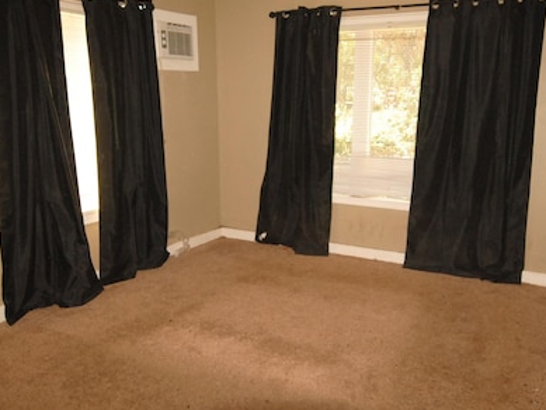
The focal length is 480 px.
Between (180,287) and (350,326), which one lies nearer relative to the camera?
(350,326)

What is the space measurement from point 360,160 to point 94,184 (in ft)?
6.98

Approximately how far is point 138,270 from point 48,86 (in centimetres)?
153

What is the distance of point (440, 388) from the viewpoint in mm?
2251

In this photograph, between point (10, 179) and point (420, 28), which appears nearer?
point (10, 179)

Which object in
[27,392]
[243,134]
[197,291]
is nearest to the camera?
[27,392]

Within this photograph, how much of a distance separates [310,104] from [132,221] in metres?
1.72

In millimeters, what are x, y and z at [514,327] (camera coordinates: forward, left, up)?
(2838, -1459, -741)

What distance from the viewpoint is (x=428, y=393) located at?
2.21m

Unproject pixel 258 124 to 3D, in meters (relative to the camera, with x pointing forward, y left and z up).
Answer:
(4.42, 0.13, 0.75)

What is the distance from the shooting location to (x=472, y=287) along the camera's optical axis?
136 inches

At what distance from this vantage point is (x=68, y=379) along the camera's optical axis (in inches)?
92.5

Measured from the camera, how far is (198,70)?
14.0ft

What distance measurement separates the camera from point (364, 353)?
2567mm

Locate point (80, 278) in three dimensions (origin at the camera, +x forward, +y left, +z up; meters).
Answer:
(3.19, 1.27, -0.49)

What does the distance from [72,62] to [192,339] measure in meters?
2.05

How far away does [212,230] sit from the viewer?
15.4 feet

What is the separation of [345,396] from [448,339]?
2.83 feet

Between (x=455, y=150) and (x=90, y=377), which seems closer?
(x=90, y=377)

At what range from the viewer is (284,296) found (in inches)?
131

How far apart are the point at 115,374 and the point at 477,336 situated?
6.61 ft

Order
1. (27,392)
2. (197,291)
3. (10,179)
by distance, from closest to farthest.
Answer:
(27,392) < (10,179) < (197,291)

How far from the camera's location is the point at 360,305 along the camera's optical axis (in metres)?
3.17
